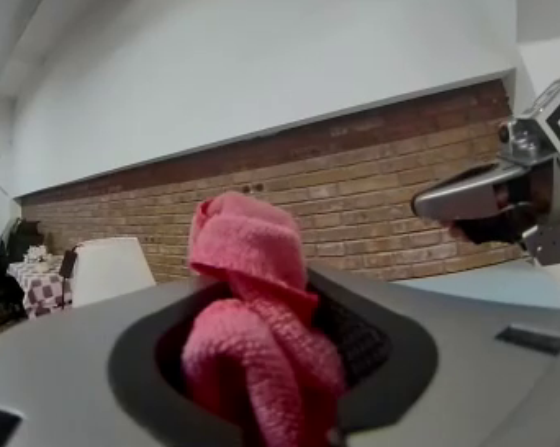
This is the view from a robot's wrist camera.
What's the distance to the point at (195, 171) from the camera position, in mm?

About 1217 millimeters

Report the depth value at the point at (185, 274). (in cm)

About 135.6 centimeters

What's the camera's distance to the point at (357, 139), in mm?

About 898 millimeters

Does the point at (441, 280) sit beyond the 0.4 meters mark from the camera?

Yes

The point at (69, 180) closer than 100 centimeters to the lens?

No

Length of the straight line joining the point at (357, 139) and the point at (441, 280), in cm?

About 60.1 centimeters

